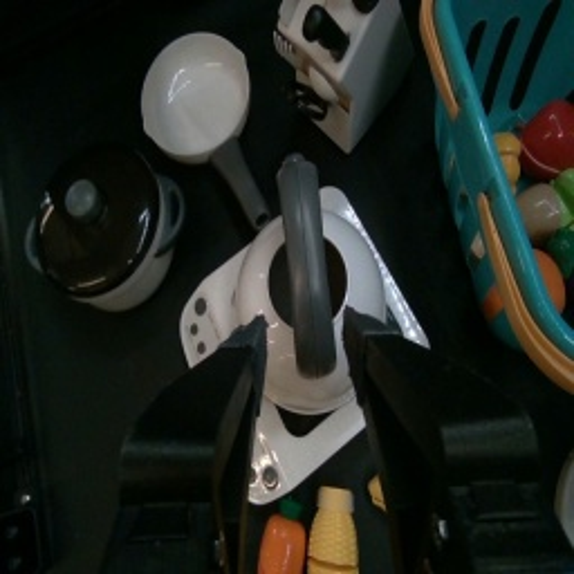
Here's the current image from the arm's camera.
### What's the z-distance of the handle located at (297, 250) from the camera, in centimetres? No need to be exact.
20 cm

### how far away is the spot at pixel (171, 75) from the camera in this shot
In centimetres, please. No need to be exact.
40 cm

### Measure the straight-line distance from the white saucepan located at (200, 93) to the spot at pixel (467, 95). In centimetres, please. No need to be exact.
29 cm

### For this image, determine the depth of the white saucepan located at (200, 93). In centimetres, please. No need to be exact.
40 cm

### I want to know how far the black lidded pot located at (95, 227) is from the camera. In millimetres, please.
299 mm

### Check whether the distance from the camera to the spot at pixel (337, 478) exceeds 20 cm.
yes

